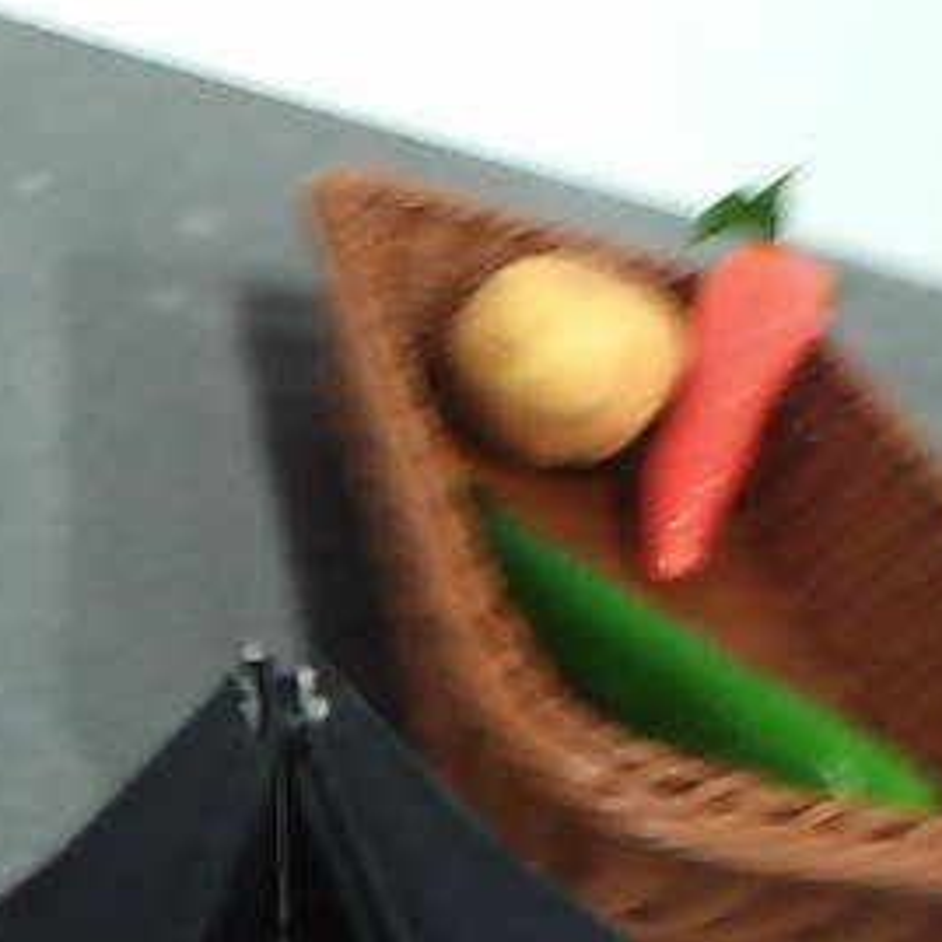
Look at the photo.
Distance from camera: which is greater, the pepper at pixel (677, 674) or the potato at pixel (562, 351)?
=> the potato
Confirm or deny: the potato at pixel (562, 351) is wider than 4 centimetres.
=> yep
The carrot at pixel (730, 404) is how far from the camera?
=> around 48.8 centimetres
